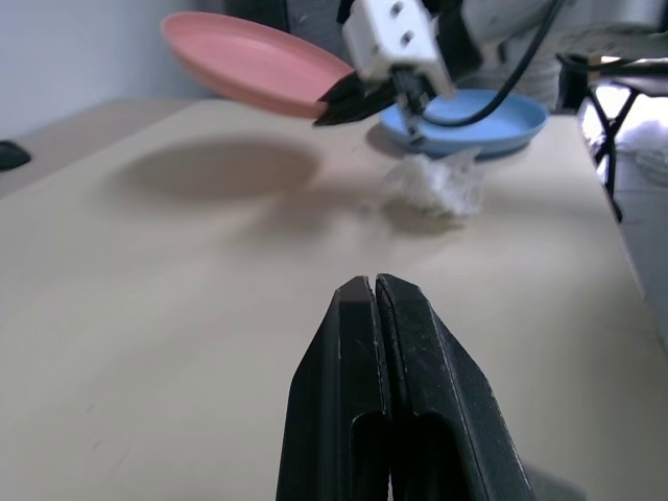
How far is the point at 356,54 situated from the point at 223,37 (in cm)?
22.0

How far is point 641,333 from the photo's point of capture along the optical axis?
221mm

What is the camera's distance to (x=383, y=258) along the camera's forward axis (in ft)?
0.962

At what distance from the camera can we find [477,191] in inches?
12.80

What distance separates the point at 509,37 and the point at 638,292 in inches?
7.28

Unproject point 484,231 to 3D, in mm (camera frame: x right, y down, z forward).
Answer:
(115, -16, 312)

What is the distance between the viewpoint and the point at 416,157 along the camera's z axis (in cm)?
32.5

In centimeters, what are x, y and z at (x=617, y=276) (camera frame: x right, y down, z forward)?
(18.5, 1.5, 26.3)

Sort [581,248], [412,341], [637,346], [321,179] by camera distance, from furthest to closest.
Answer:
[321,179]
[581,248]
[637,346]
[412,341]

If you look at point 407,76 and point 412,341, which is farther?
point 407,76

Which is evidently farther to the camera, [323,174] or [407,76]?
[323,174]

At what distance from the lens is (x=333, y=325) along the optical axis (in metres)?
0.073

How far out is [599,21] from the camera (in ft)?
0.815

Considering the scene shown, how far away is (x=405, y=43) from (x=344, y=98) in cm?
6.9

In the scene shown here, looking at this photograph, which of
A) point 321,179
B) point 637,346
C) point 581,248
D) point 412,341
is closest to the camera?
point 412,341

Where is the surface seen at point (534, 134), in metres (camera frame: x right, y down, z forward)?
(0.217, -0.128, 0.437)

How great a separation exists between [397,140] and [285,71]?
0.143 metres

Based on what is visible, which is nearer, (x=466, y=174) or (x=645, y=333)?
(x=645, y=333)

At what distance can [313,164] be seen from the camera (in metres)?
0.439

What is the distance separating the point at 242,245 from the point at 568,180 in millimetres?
303

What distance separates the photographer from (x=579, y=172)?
1.281 ft

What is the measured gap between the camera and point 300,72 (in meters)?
0.429

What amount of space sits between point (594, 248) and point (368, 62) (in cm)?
20.3
